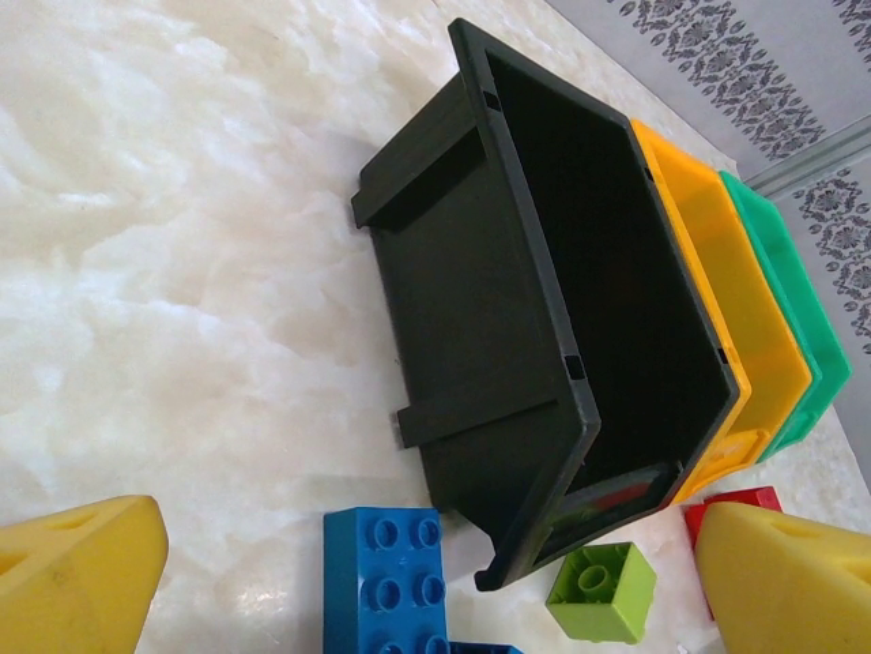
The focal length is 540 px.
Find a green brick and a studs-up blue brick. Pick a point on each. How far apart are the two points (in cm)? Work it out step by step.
Green brick: pixel (600, 598), depth ≈ 20.6 cm
Studs-up blue brick: pixel (383, 552), depth ≈ 15.4 cm
Difference in the image plane ≈ 8.9 cm
Depth difference = 20.6 − 15.4 = 5.2 cm
Total distance = √(difference in the image plane² + depth difference²) = √(8.9² + 5.2²) = 10.3 cm
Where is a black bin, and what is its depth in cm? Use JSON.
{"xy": [569, 380], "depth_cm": 14.2}
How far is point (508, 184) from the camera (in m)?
0.160
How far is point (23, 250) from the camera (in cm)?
14.1
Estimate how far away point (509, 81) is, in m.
0.197
